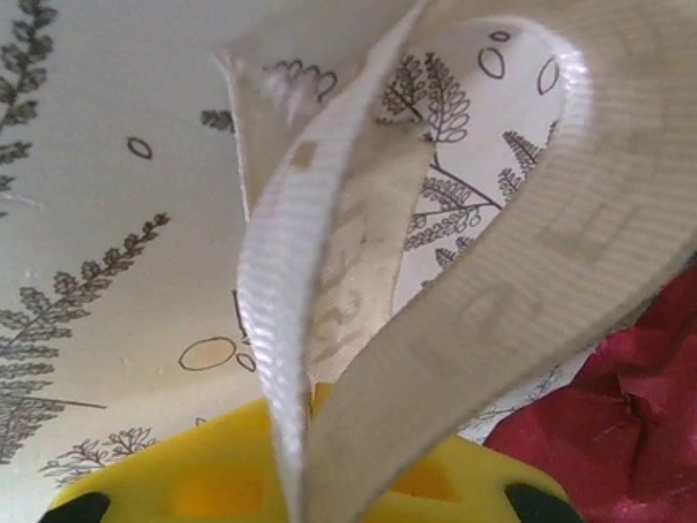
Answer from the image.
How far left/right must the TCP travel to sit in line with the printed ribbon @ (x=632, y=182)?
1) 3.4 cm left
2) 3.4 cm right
2) 3.4 cm right

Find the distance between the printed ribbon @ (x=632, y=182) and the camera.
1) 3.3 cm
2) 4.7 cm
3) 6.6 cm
3) 6.6 cm

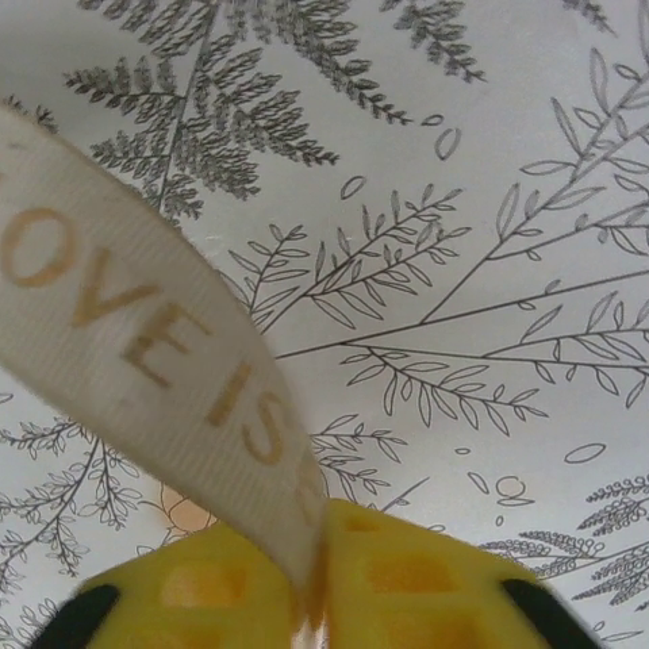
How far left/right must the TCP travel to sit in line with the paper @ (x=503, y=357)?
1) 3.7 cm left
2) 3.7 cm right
2) 3.7 cm right

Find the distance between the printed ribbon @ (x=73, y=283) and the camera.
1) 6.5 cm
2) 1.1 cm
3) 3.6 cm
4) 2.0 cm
1) 6.5 cm

